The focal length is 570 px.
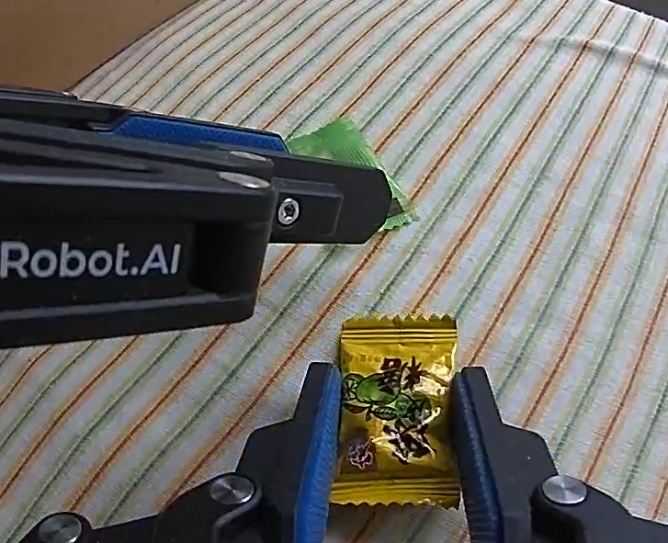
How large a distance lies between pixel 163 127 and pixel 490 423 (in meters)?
0.099

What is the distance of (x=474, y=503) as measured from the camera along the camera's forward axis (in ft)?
0.269

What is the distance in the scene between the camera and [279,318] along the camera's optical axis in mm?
142

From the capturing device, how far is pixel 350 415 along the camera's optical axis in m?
0.116

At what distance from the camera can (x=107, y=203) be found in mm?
54

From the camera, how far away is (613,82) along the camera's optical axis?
6.98 inches

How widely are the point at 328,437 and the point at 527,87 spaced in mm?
140

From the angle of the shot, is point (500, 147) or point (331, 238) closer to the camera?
point (331, 238)

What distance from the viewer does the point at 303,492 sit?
0.262ft

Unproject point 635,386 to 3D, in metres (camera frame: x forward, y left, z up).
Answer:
(0.120, -0.071, -0.028)

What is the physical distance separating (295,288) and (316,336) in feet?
0.051

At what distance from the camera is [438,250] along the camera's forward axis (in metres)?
0.147

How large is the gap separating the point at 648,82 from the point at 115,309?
19.5 centimetres

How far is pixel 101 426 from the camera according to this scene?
0.424 ft

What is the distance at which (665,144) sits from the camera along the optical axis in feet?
0.520

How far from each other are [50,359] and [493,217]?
128 mm

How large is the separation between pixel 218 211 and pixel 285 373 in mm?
78

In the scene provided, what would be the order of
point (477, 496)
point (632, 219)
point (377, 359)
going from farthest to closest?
1. point (632, 219)
2. point (377, 359)
3. point (477, 496)

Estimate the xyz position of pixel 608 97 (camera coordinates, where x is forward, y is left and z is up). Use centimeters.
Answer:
(17.3, -9.4, 6.0)

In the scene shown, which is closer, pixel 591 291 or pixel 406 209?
pixel 591 291

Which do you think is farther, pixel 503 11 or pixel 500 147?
pixel 503 11

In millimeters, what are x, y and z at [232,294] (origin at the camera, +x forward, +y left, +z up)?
(67, 12, -3)

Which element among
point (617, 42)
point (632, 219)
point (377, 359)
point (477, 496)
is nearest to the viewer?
point (477, 496)
